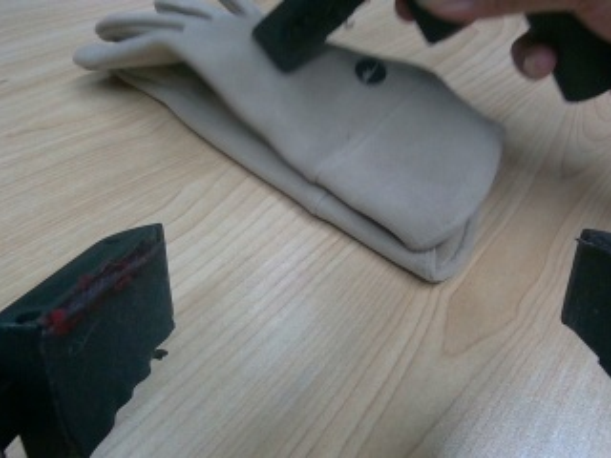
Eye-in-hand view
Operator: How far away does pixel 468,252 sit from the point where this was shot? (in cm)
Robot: 16.8 cm
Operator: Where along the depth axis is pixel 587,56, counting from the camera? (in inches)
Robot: 6.3 in
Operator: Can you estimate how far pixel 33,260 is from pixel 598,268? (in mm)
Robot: 180 mm
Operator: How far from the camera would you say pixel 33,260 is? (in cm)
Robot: 16.1 cm
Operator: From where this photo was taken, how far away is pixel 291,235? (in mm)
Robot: 173 mm
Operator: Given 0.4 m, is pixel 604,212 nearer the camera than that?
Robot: Yes
